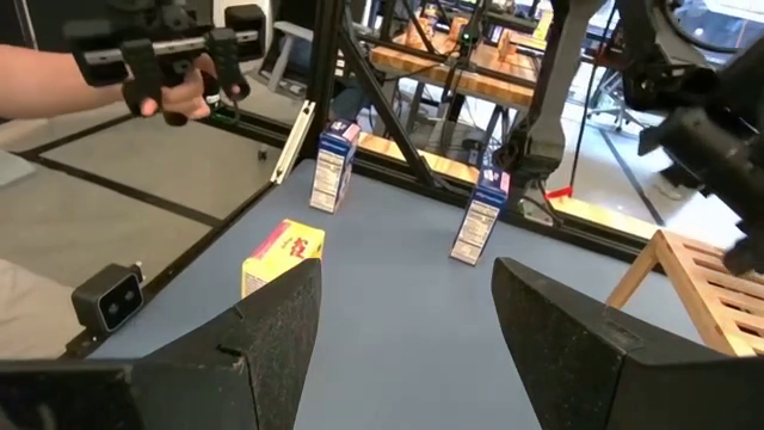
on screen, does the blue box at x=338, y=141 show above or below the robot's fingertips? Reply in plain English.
The blue box at x=338, y=141 appears above the robot's fingertips in the picture.
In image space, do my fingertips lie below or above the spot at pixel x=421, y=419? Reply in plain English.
In the image, the fingertips are above the spot at pixel x=421, y=419.
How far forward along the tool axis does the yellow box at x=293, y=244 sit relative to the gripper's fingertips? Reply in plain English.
Roughly 7.6 in ahead of the tips.
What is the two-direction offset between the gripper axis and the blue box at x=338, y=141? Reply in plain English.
Go 2.5 in left and 1.6 in down.
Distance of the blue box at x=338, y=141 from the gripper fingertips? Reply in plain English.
Estimated at 16.4 in.
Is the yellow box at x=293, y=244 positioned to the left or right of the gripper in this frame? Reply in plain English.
The answer is left.
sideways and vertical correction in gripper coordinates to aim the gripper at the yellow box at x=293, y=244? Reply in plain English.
Move 3.2 in left and 3.3 in down.
